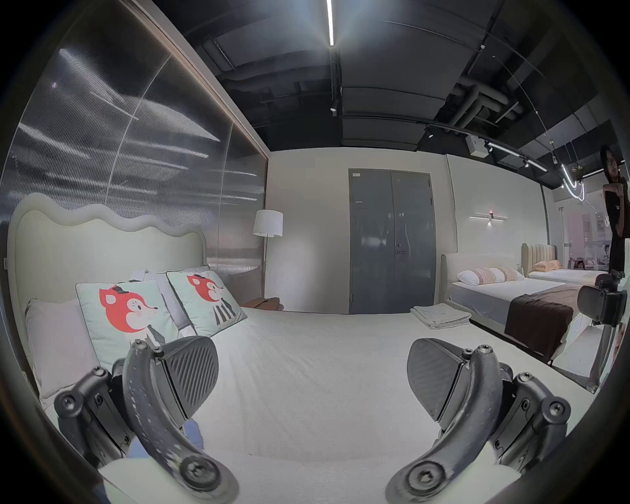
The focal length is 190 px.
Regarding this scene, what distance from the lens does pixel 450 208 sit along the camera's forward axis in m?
2.618

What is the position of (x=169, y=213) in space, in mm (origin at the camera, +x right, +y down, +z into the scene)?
(-1063, -283, 1070)

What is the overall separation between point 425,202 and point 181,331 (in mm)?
3413

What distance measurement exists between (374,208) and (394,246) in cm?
66.4

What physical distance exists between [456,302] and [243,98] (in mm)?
4872

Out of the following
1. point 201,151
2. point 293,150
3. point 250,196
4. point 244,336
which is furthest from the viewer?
point 293,150

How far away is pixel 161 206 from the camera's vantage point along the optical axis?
987 mm

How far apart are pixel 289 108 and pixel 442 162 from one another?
3.090 meters

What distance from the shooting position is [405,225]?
8.944 feet

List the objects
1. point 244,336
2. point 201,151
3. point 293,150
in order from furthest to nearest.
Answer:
point 293,150 → point 201,151 → point 244,336

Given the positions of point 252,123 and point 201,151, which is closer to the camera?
point 201,151

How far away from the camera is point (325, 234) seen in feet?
9.383

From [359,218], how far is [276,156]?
1.825m

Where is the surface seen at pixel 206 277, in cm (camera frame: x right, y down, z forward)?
(-66.5, 15.5, 101.4)

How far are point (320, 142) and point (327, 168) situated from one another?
0.548 metres

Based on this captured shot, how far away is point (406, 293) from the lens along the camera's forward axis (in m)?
2.702

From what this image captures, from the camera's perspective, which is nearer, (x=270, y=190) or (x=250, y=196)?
(x=250, y=196)

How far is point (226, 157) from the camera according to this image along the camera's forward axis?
1.797 m

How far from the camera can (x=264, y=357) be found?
0.660 metres

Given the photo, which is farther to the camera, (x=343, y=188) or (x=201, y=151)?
(x=343, y=188)

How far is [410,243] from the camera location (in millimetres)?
2711

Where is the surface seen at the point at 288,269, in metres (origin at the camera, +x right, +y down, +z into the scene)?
(-0.421, 0.272, 2.895)

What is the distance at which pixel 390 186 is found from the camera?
9.065ft
